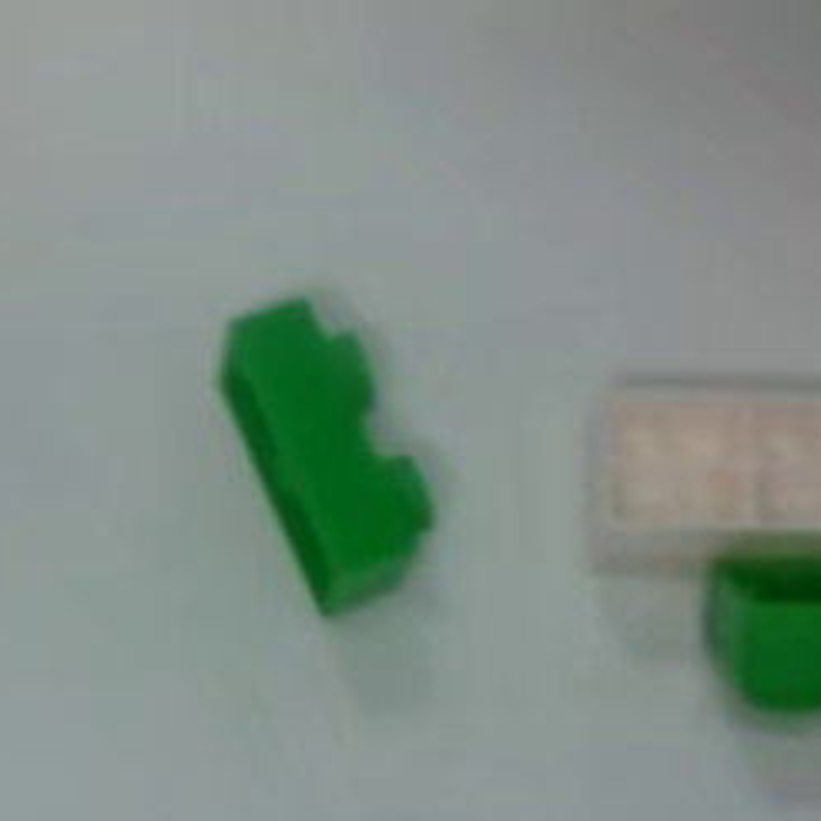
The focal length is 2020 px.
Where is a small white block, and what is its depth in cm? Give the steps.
Pixel: (705, 467)
Endpoints: (748, 383), (748, 541)
Apparent span = 541 - 383 = 158 px
True span ≈ 1.8 cm
Distance = focal length * true span / apparent span = 2020 * 1.8 / 158 = 23.0 cm
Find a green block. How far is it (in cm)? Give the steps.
Pixel: (356, 514)
Endpoints: (265, 311), (390, 586)
Apparent span = sqrt((390 - 265)^2 + (586 - 311)^2) = 302 px
True span ≈ 3.3 cm
Distance = focal length * true span / apparent span = 2020 * 3.3 / 302 = 22.1 cm
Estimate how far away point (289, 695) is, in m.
0.224
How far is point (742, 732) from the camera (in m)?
0.223
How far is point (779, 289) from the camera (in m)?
0.237
